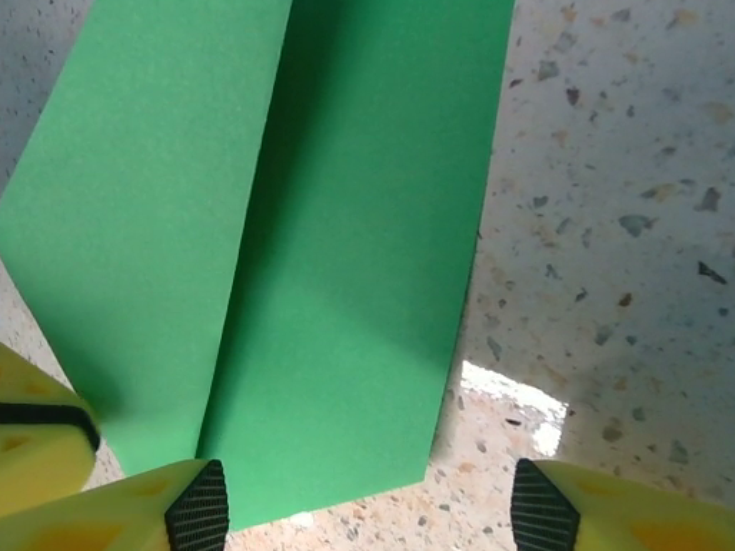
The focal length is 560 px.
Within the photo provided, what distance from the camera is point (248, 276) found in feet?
0.438

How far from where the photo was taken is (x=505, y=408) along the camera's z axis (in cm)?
10.3

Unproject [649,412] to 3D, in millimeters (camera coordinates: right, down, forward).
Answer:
(44, 21, 87)

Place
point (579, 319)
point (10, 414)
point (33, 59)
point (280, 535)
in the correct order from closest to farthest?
point (579, 319)
point (10, 414)
point (280, 535)
point (33, 59)

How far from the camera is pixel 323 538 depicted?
14.6cm

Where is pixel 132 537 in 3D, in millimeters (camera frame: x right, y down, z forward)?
(-27, 30, 64)

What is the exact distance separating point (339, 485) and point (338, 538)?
18 millimetres

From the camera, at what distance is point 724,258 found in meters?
0.077

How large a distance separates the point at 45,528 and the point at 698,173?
9.6 cm

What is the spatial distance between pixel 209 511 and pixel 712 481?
0.076 meters

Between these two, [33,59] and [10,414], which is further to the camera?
[33,59]

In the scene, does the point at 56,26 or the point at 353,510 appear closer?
the point at 353,510

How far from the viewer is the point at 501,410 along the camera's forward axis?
0.341 feet

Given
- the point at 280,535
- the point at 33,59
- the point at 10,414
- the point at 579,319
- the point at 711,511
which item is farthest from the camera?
the point at 33,59

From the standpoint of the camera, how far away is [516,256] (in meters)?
0.096

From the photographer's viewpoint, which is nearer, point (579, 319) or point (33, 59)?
point (579, 319)

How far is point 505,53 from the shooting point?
89mm

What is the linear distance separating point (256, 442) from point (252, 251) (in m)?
0.053

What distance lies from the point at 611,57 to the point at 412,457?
8.4 centimetres

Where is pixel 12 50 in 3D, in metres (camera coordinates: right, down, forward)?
(-0.127, -0.080, 0.197)

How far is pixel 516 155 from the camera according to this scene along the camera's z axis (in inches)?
3.60

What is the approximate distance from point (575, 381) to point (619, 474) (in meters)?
0.017

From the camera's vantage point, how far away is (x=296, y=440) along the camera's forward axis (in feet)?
0.455
